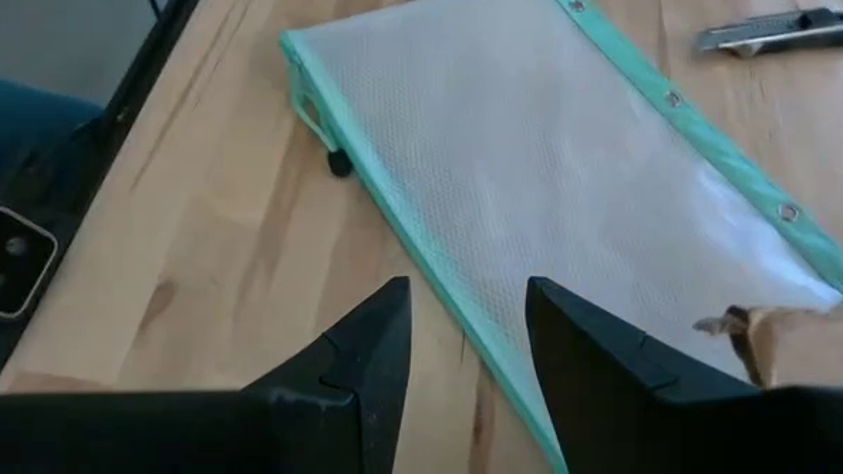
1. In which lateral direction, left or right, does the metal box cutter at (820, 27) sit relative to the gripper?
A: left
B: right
B
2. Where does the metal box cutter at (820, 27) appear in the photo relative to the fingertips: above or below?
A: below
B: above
B
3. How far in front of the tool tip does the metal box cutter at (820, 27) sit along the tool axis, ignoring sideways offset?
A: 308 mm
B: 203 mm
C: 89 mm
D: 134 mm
A
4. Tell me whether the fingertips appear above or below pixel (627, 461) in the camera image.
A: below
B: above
B
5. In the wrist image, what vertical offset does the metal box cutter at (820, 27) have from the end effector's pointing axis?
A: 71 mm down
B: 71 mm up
B
